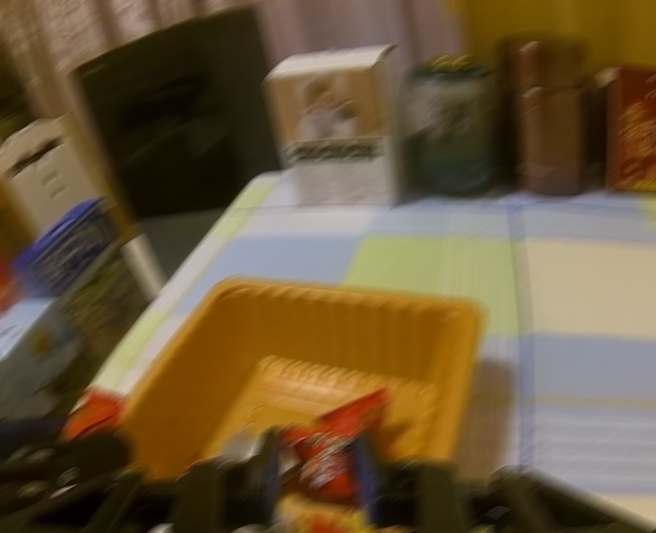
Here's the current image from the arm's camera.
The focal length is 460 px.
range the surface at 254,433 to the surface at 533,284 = 28.5 cm
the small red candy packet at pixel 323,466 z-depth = 11.6 cm
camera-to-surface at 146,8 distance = 139.8 cm
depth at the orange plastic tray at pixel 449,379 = 25.8 cm
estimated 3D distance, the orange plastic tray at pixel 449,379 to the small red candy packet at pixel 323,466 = 16.0 cm
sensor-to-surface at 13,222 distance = 110.5 cm
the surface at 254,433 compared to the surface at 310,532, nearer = the surface at 310,532
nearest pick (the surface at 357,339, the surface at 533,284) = the surface at 357,339
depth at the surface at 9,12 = 151.1 cm
